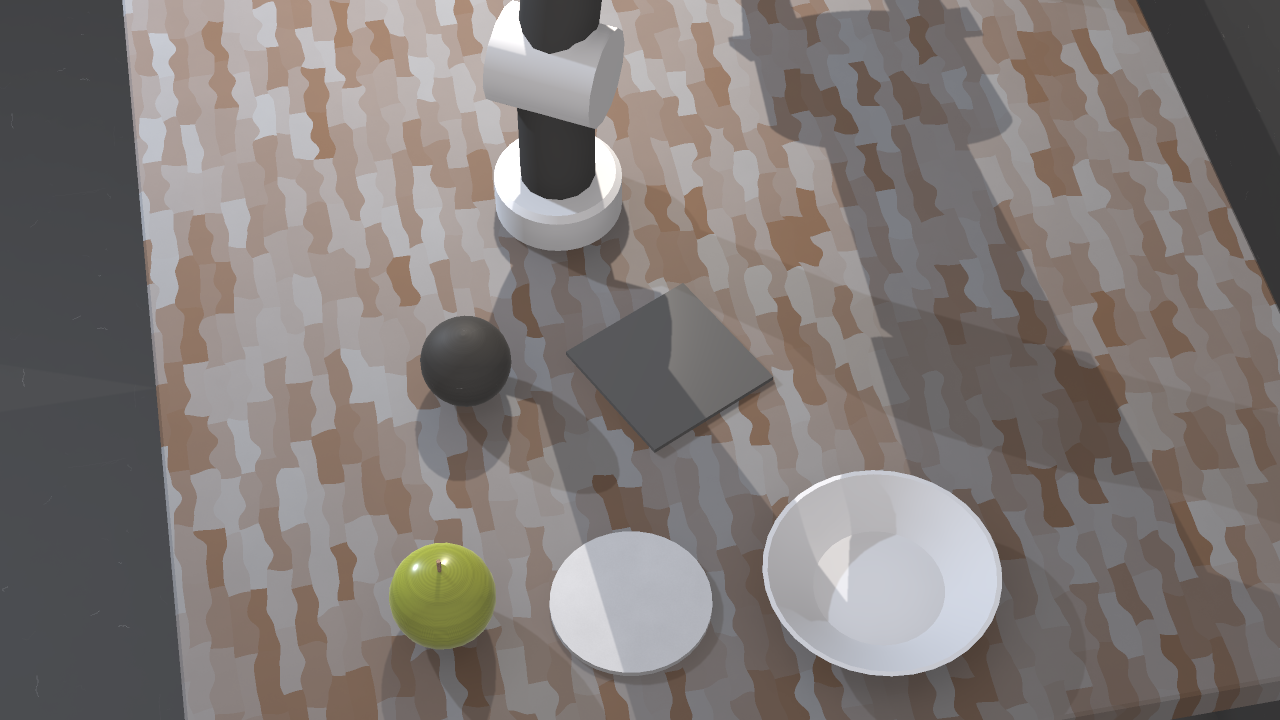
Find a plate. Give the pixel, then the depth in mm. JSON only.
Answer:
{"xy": [882, 573], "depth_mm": 1352}

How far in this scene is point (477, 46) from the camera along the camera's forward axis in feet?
5.293

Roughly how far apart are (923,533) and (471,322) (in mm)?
305

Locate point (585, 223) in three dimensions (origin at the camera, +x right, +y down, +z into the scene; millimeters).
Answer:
(-36, -89, 1482)

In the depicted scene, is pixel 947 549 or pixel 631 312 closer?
pixel 947 549

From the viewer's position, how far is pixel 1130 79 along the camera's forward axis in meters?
1.599

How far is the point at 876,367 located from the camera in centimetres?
144.7

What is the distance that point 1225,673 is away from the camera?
1318 mm

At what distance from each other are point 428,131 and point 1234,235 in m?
0.551

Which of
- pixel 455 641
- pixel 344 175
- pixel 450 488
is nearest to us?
pixel 455 641

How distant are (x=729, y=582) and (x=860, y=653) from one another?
9.2 cm

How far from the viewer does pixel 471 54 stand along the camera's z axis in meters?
1.609

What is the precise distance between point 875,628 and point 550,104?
1.233ft

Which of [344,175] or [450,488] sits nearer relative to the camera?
[450,488]

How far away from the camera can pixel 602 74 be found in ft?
4.581

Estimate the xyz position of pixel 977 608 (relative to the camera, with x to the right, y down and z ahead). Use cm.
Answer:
(19.7, 14.5, 132.2)

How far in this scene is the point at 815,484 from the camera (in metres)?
1.365

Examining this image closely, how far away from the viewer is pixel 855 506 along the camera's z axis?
137.0 cm

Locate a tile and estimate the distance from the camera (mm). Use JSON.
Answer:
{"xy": [669, 367], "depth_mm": 1442}
